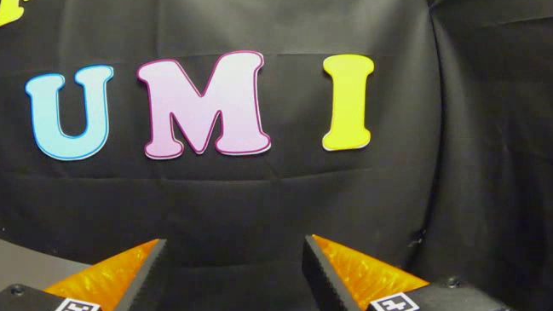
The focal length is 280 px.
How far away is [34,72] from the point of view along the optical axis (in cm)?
60.3

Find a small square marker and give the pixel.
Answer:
(76, 310)

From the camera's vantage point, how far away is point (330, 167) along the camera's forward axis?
2.631 ft

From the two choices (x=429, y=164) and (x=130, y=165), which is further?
(x=429, y=164)

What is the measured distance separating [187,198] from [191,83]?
0.385 metres

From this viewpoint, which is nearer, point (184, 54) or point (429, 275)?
point (184, 54)

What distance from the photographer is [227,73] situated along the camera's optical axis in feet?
2.354

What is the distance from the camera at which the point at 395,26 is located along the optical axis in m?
0.758

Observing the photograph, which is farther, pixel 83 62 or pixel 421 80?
pixel 421 80

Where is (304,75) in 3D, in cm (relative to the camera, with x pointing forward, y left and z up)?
(74.7, -8.4, 25.7)

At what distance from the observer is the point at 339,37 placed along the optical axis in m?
0.743

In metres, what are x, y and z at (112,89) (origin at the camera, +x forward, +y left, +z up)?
(0.681, 0.478, 0.216)

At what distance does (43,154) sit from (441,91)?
138.9cm

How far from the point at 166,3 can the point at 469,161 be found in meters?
1.092

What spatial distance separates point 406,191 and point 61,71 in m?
1.209

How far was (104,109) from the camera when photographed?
27.09 inches

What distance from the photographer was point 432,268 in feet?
2.593

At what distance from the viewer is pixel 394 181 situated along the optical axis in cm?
82.9
